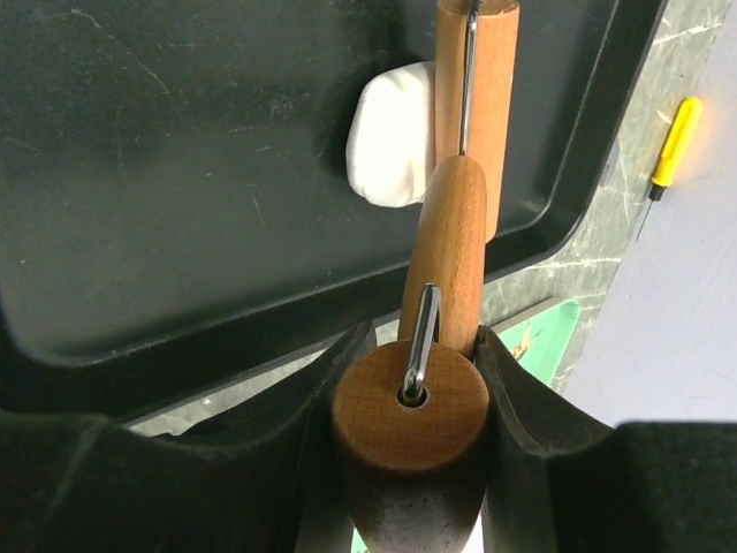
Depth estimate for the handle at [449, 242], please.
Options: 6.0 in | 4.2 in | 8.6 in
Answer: 6.0 in
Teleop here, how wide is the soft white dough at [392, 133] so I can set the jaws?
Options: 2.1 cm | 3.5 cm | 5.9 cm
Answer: 3.5 cm
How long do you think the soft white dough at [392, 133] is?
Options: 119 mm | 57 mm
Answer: 57 mm
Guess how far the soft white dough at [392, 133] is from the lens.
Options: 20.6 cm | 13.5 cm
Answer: 20.6 cm
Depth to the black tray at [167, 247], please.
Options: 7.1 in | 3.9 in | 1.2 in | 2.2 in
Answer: 7.1 in
